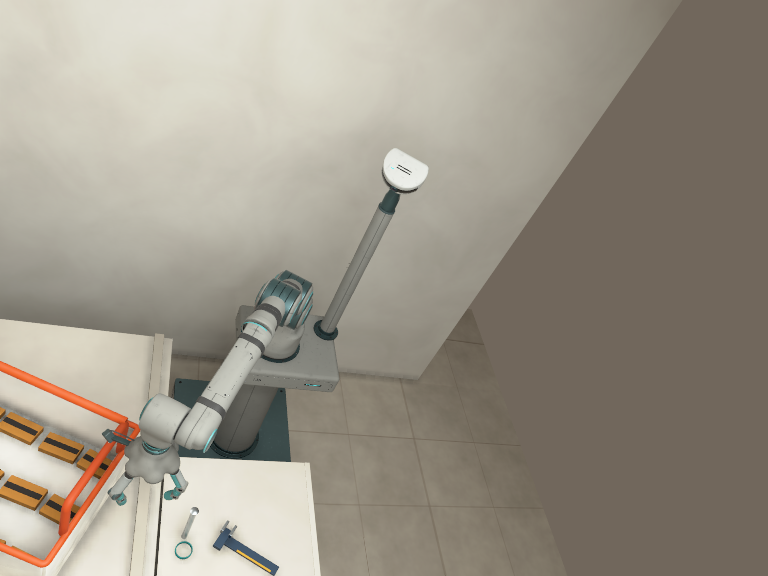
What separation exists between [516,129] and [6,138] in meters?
1.79

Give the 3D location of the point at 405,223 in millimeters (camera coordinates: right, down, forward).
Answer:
(91, -272, 2625)

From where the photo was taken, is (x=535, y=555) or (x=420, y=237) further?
(x=535, y=555)

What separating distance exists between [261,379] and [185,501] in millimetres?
417

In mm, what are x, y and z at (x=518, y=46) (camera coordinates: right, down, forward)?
(461, -828, 2135)

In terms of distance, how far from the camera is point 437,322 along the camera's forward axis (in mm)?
3138

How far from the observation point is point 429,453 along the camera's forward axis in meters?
3.15

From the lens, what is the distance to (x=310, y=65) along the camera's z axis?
2056 millimetres

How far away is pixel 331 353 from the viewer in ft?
6.96

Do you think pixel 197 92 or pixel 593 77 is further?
pixel 593 77

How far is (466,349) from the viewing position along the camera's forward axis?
3.82m

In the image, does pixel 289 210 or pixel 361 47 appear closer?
pixel 361 47

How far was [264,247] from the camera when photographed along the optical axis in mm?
2588

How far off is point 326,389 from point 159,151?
1019mm

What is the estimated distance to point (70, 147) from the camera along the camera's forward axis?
2119mm

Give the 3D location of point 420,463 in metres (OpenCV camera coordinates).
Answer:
(0.181, 0.869, 3.083)

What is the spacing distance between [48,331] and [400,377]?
6.204ft

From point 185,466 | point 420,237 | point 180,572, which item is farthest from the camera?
point 420,237

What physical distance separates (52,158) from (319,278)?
1.14m

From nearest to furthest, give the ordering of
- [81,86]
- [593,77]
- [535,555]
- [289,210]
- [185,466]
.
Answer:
[185,466], [81,86], [593,77], [289,210], [535,555]

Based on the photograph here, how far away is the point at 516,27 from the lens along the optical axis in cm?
208.4

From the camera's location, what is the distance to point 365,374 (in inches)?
132.05

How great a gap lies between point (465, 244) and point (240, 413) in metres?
1.22
